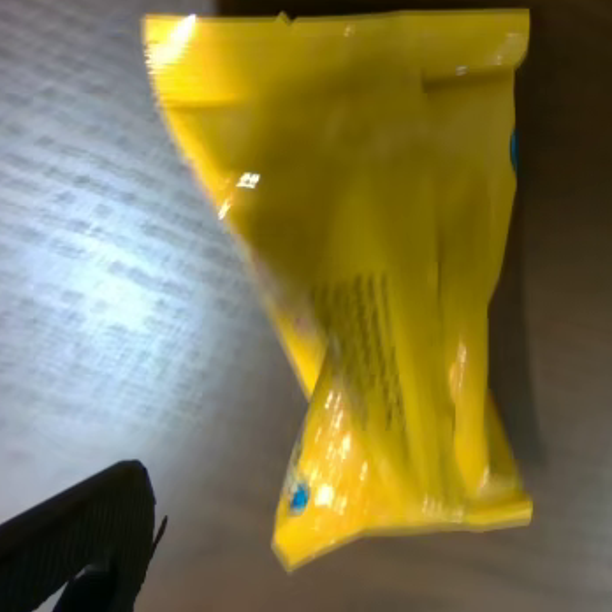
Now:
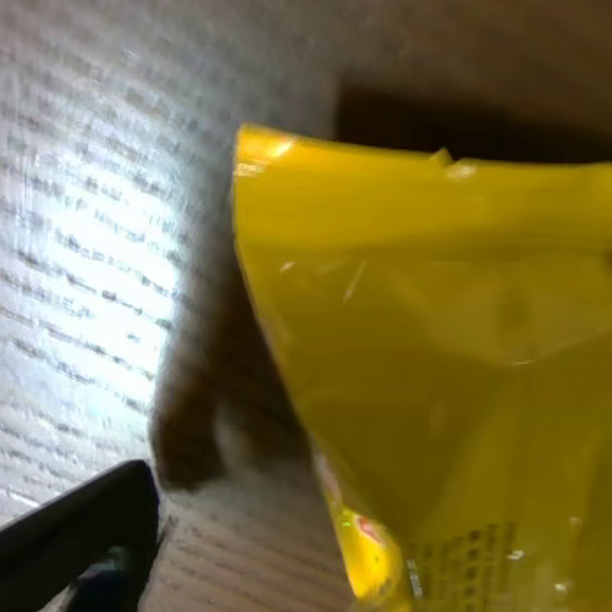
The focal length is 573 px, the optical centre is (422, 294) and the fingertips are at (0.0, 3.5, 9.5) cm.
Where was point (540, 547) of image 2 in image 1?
[407, 288]
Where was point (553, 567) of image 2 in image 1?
[421, 306]
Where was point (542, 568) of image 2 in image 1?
[413, 305]
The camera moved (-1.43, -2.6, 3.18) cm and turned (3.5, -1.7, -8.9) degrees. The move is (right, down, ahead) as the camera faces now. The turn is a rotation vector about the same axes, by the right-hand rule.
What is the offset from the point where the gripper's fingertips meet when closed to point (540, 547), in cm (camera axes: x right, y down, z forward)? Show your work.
Match in image 1: (407, 288)
Lens distortion: small
Corrected for the turn = (407, 288) rotated by (-3.5, 1.7, 8.9) degrees = (422, 322)
Shift in y = 322 − 547 = -225 px
Pixels from centre = 322 − 294 = 28 px
Depth = (focal length × move down − pixels from centre × move ahead) / shift = (573 × (-2.6) − 28 × 3.18) / (-225) = (-1489.8 − 89.04) / (-225) = -1578.84 / (-225) = 7.0 cm
Right of the camera = (x − centre x) × depth / focal length = (540 − 422) × 7.0 / 573 = 1.4 cm
Down from the camera = (y − centre y) × depth / focal length = (547 − 294) × 7.0 / 573 = 3.1 cm
From the fingertips = (right, down, depth) − fingertips = (1.4, 3.1, 7.0) − (0.0, 3.5, 9.5) = (1.4, -0.4, -2.5) cm
Between the fingers? maybe
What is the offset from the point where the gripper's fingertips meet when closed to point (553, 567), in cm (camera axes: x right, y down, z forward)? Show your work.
Match in image 1: (421, 306)
Lens distortion: small
Corrected for the turn = (421, 306) rotated by (-3.5, 1.7, 8.9) degrees = (433, 342)
Shift in y = 342 − 567 = -225 px
Pixels from centre = 342 − 294 = 48 px
Depth = (focal length × move down − pixels from centre × move ahead) / shift = (573 × (-2.6) − 48 × 3.18) / (-225) = (-1489.8 − 152.64) / (-225) = -1642.44 / (-225) = 7.3 cm
Right of the camera = (x − centre x) × depth / focal length = (553 − 422) × 7.3 / 573 = 1.7 cm
Down from the camera = (y − centre y) × depth / focal length = (567 − 294) × 7.3 / 573 = 3.5 cm
From the fingertips = (right, down, depth) − fingertips = (1.7, 3.5, 7.3) − (0.0, 3.5, 9.5) = (1.7, 0.0, -2.2) cm
Between the fingers? yes
